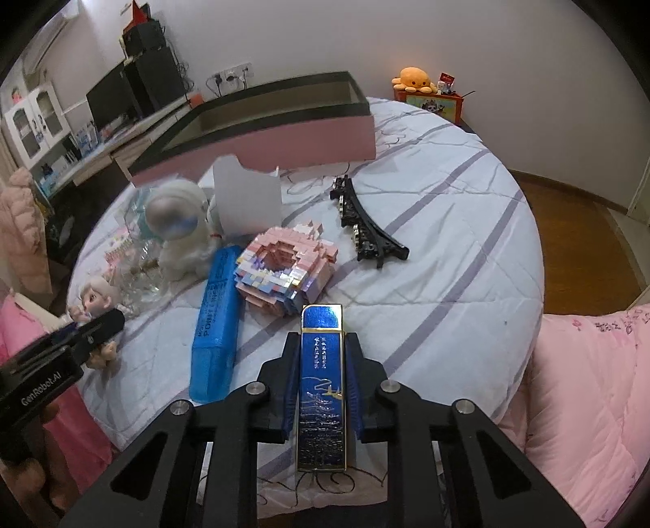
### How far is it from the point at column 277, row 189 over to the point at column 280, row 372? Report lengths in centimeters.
12.7 cm

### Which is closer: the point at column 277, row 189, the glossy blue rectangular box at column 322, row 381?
the glossy blue rectangular box at column 322, row 381

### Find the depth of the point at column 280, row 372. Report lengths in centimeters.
8.7 cm

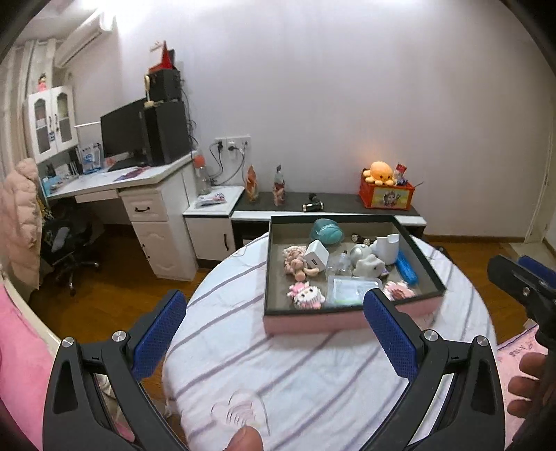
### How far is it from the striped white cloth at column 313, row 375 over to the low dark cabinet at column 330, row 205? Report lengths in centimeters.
114.7 cm

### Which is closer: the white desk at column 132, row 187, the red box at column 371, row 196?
the white desk

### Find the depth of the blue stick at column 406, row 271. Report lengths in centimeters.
33.7 cm

